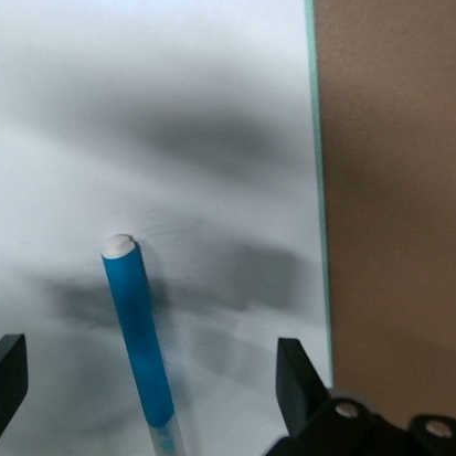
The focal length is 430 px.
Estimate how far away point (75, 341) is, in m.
0.215
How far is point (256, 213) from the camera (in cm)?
18.9
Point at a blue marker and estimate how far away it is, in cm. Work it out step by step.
Position in the image: (123, 263)
Endpoints: (127, 350), (158, 343)
Size in the image = √((158 - 127)² + (350 - 343)²) = 32 px
True size ≈ 1.5 cm
Depth = focal length · true size / size in the image = 430 · 1.5 / 32 = 20.2 cm
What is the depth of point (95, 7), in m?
0.170
